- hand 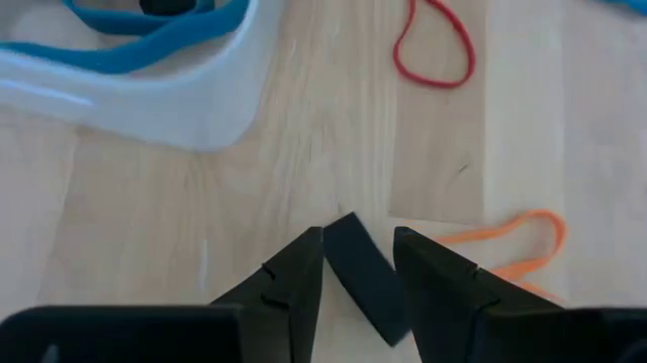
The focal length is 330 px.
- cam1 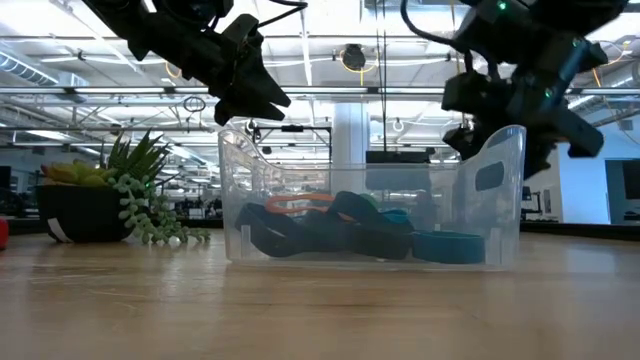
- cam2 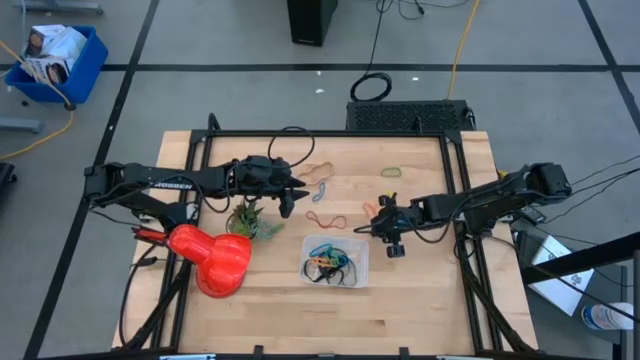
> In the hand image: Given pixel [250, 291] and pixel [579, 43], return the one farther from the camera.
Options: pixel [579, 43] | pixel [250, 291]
pixel [579, 43]
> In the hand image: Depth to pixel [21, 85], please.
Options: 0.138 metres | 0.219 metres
0.138 metres
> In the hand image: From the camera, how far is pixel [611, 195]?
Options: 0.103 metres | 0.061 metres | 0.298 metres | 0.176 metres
0.176 metres
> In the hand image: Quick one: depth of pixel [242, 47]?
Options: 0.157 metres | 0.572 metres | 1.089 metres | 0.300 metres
0.157 metres
